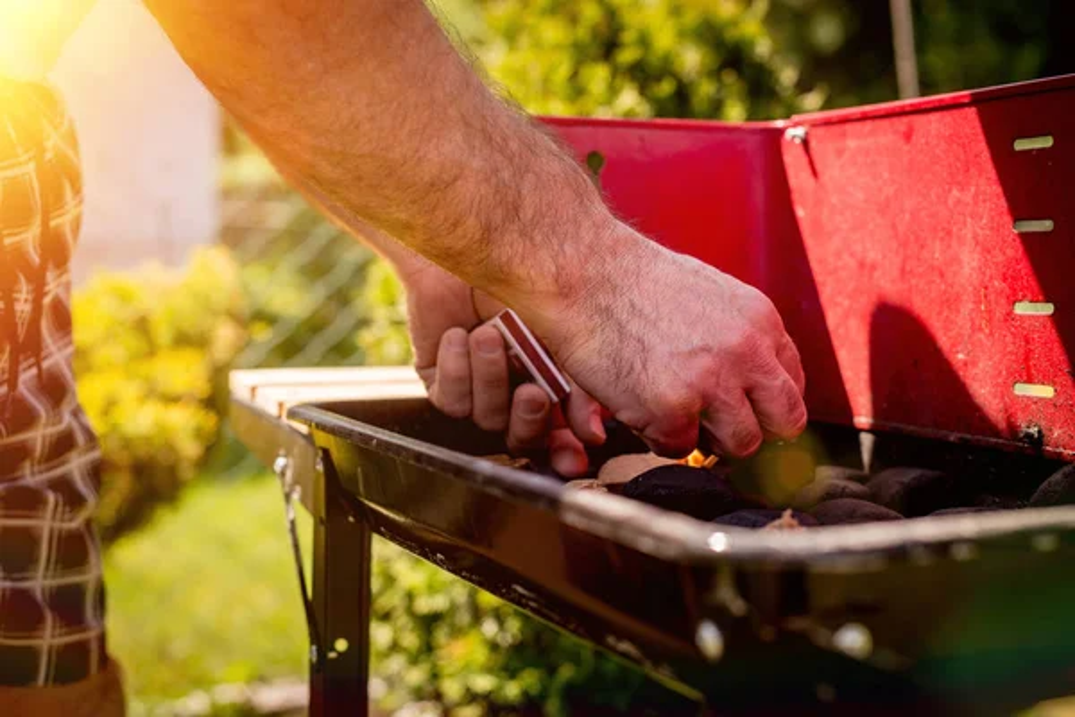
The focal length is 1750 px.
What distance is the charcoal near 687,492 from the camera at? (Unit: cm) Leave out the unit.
68.8
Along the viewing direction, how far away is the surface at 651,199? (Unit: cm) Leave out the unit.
90.1
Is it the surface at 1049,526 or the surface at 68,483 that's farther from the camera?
surface at 68,483
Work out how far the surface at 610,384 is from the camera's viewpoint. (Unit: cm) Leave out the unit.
70.3
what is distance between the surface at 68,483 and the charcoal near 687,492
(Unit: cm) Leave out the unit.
35.6
